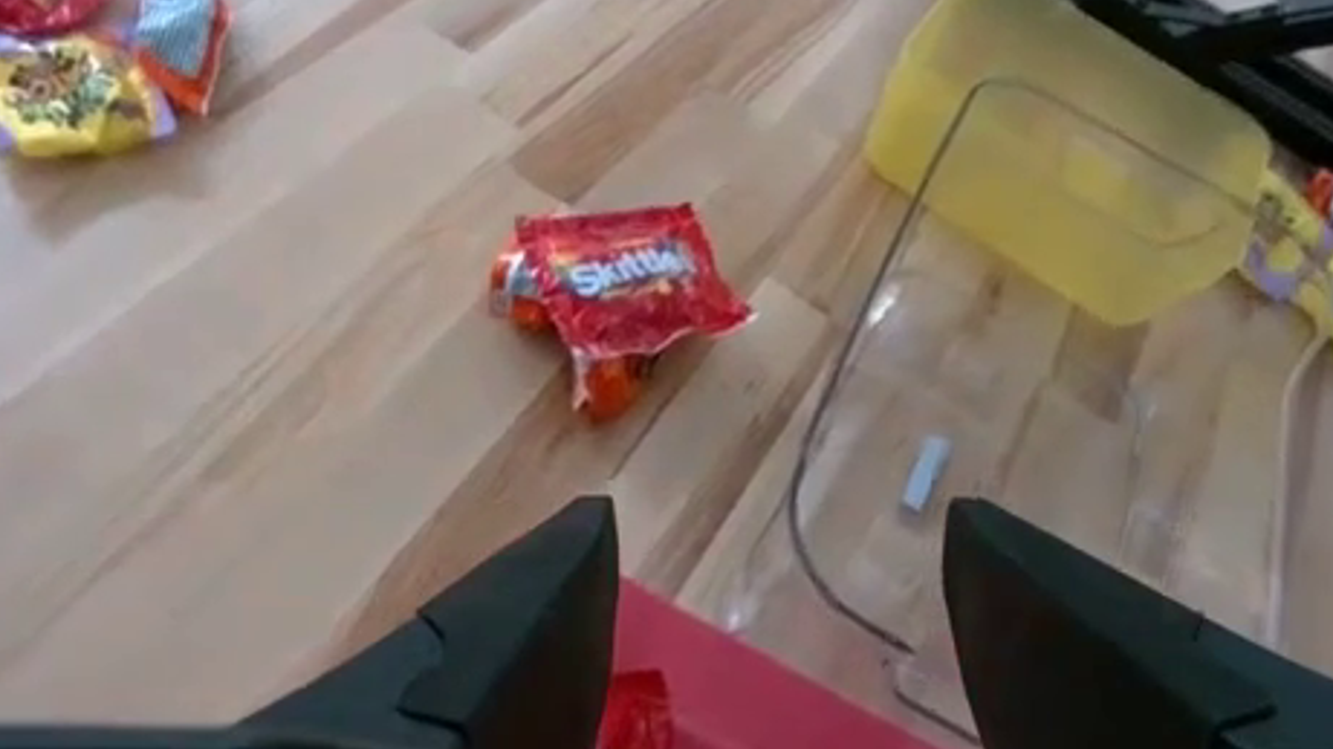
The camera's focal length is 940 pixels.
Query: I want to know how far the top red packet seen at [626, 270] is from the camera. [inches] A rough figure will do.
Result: ~15 in.
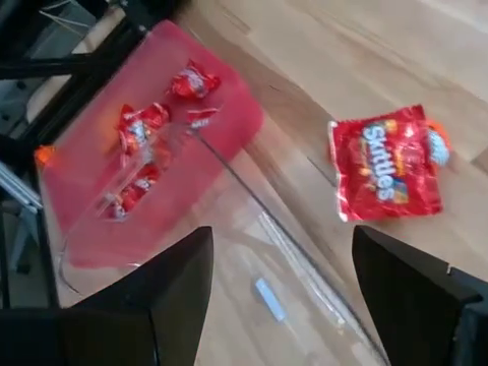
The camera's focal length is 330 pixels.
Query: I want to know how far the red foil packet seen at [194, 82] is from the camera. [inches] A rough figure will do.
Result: ~16 in.
